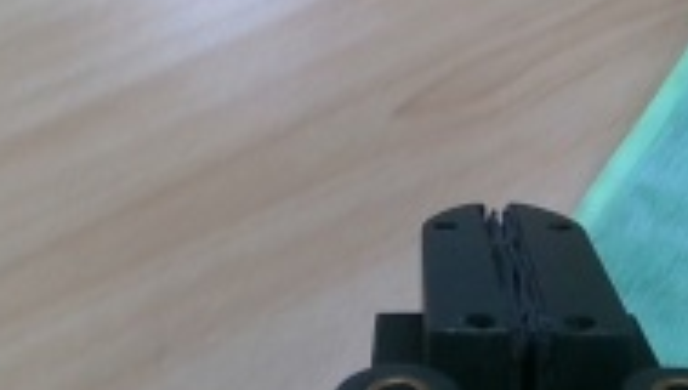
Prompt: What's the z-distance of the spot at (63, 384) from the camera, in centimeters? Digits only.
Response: 17.7

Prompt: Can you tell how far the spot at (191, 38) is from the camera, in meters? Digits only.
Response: 0.232

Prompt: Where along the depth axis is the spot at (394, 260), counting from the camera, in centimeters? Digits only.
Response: 18.8

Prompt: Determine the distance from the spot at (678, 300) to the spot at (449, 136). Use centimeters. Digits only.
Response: 7.1

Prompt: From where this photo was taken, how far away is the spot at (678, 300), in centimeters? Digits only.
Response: 17.7

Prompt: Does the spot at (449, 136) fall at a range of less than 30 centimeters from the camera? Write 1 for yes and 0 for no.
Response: 1

